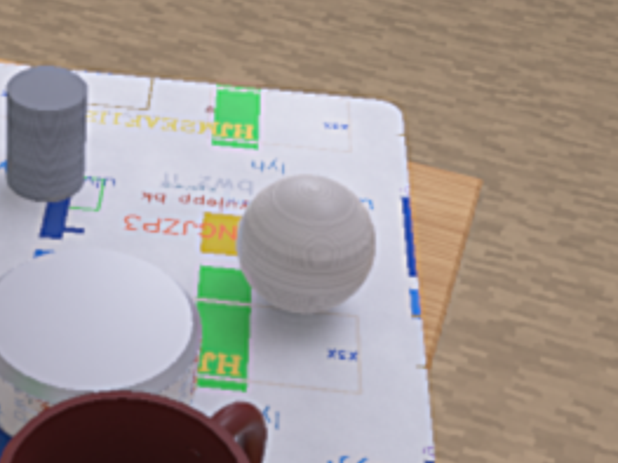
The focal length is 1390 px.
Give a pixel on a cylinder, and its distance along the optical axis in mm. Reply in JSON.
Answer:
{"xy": [45, 132], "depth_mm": 591}

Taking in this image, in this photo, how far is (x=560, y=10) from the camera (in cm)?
213.7

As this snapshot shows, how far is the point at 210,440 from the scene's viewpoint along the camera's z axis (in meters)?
0.409

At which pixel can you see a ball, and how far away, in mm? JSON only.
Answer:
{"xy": [306, 243], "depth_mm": 545}

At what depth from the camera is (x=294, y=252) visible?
0.545m

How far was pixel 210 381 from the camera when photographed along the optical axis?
21.43 inches

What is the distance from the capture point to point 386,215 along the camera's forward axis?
25.24 inches

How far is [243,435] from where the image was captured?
0.445 meters
